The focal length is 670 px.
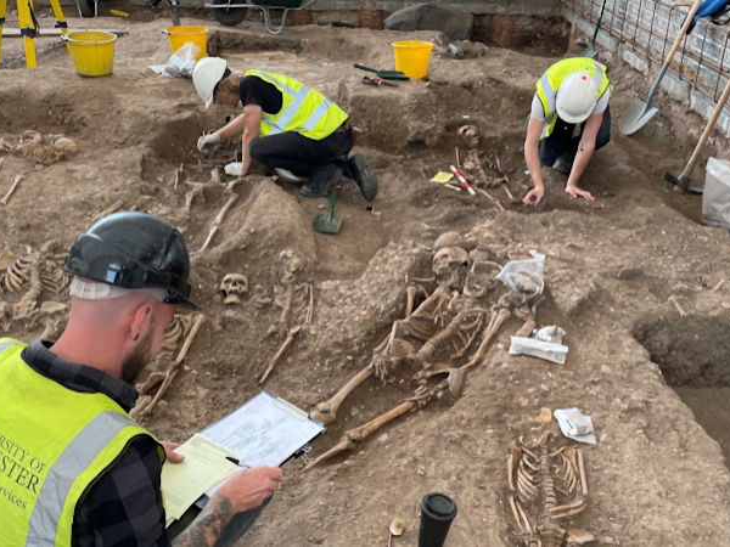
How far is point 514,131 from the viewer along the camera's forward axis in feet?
22.8

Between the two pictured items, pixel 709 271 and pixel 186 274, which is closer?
pixel 186 274

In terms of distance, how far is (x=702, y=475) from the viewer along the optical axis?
295 centimetres

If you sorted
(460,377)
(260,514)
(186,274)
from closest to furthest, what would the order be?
1. (186,274)
2. (260,514)
3. (460,377)

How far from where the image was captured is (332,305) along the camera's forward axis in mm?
4356

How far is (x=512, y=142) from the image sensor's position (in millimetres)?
6909

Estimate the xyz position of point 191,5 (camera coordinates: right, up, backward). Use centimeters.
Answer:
(-299, 463, -1148)

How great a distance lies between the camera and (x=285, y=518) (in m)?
2.85

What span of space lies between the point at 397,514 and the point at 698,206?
4.58m

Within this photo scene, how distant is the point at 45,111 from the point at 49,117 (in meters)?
0.09

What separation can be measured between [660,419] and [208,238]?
3.24 metres

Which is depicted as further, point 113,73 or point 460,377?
point 113,73

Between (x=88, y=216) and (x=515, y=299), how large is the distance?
3.38 m

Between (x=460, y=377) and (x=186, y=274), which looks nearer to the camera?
(x=186, y=274)

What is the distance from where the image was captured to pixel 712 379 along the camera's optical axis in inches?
158

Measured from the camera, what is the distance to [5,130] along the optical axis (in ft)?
22.8

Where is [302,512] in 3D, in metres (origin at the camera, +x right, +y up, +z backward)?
(-0.27, -1.02, -2.85)

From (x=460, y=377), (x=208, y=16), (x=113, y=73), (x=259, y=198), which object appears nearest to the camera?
(x=460, y=377)

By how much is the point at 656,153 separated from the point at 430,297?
395 cm

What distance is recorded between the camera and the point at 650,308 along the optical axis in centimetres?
404

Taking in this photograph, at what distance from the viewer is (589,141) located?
5763mm

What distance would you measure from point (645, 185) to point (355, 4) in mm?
7185

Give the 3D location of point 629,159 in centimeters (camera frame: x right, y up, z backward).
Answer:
(251, 108, -639)
